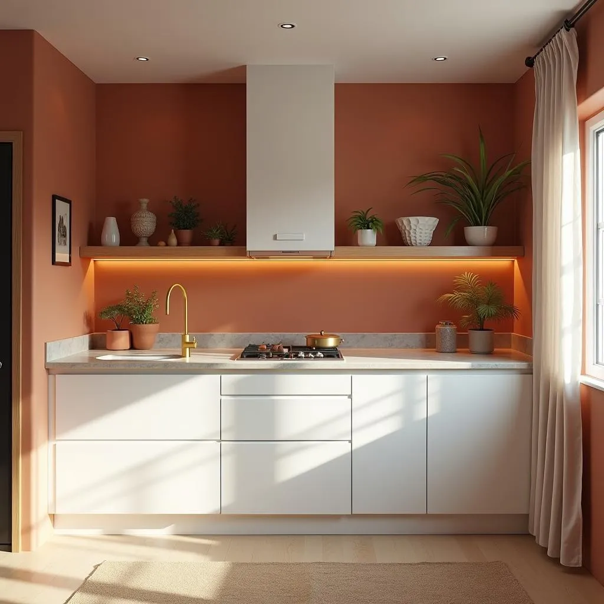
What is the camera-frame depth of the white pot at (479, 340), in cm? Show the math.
Edge pixels: (468, 341), (493, 341)
Physical size across the line of sight: about 15.0 cm
Size in pixels = 493 - 468 = 25 px
Focal length: about 660 px
Distance = focal length * physical size / size in pixels = 660 * 15.0 / 25 = 396.0 cm
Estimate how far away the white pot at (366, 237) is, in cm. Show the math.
Edge pixels: (356, 237), (376, 237)
Physical size across the line of sight: about 11.7 cm
Size in pixels = 376 - 356 = 20 px
Distance = focal length * physical size / size in pixels = 660 * 11.7 / 20 = 386.1 cm
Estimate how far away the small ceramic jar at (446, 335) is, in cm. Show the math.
Edge pixels: (446, 321), (446, 353)
Physical size across the line of sight: about 18.9 cm
Size in pixels = 353 - 321 = 32 px
Distance = focal length * physical size / size in pixels = 660 * 18.9 / 32 = 389.8 cm
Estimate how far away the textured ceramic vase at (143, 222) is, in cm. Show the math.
Edge pixels: (143, 198), (143, 246)
Physical size across the line of sight: about 29.4 cm
Size in pixels = 246 - 198 = 48 px
Distance = focal length * physical size / size in pixels = 660 * 29.4 / 48 = 404.2 cm
